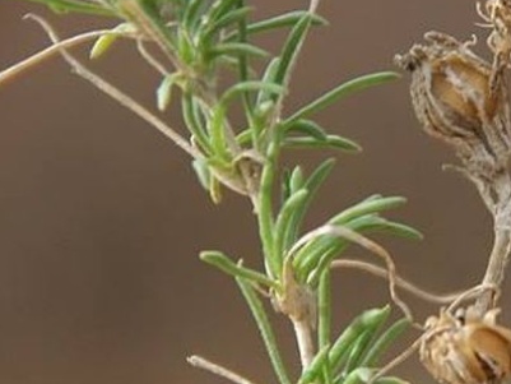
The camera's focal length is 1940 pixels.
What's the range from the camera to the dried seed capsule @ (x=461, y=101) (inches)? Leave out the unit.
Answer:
5.3
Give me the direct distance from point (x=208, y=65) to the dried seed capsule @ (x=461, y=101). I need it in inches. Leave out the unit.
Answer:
0.7
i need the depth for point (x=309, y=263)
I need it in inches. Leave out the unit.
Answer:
5.3
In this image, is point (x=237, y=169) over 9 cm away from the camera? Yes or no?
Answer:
Yes
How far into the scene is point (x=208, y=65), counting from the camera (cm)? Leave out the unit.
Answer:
13.6
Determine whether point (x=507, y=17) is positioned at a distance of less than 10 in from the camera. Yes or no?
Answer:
Yes
